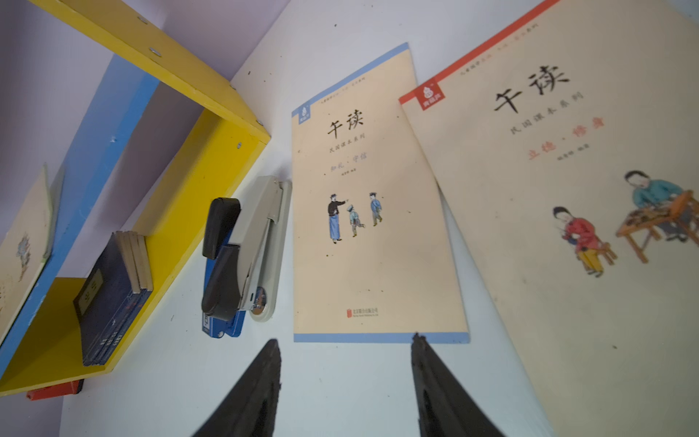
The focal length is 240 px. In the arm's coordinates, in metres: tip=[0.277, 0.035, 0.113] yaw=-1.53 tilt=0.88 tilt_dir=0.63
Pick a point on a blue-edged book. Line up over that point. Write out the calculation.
Blue-edged book: at (378, 264)
Going straight down, the gripper lands at: (425, 317)
Error right in the image ~ -0.037 m
Error up in the image ~ 0.037 m
Image right, in the arm's axes = (cos(yaw), sin(yaw)) = (cos(-1.53), sin(-1.53)) = (0.041, -0.999)
Image up, in the arm's axes = (-sin(yaw), cos(yaw)) = (0.999, 0.041)
Move = error right * image right + error up * image up = -0.037 * (0.041, -0.999) + 0.037 * (0.999, 0.041) = (0.035, 0.038) m
Target = tip + move = (0.277, 0.035) + (0.035, 0.038) = (0.312, 0.073) m
Length of the move = sqrt(0.035**2 + 0.038**2) = 0.052 m
Lined up already (within 0.02 m)? 0.052 >= 0.02, so no
